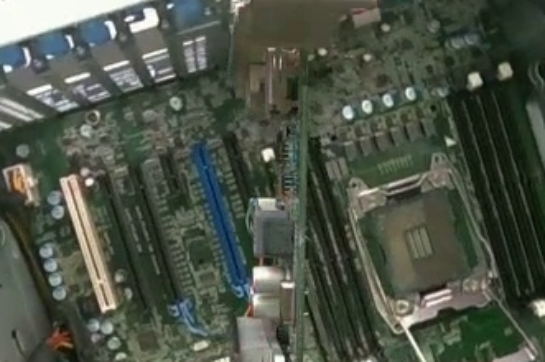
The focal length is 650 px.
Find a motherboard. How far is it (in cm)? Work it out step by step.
Location: (450, 349)
Opposite edges: (82, 350), (542, 175)
Size in the image = √((542 − 82)² + (350 − 175)²) = 492 px
Physical size ≈ 31.0 cm
Depth = focal length × physical size ÷ size in the image = 650 × 31.0 ÷ 492 = 41.0 cm
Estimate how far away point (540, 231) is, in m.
0.41
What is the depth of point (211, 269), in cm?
40.9
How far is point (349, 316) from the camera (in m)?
0.41
